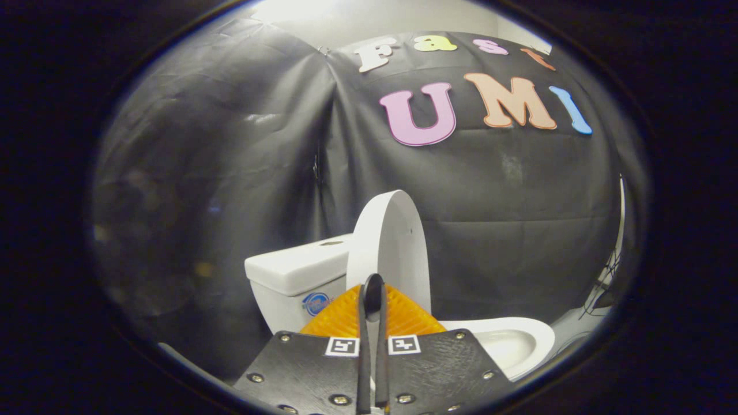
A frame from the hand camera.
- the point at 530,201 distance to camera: 48 centimetres
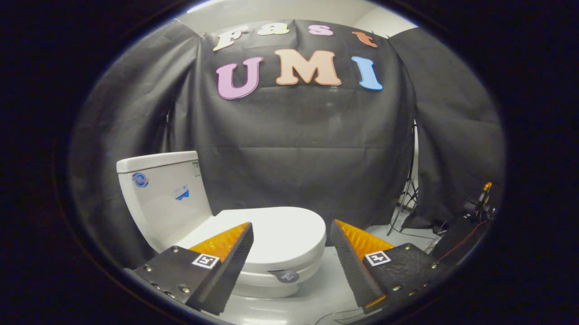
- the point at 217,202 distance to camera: 80 centimetres
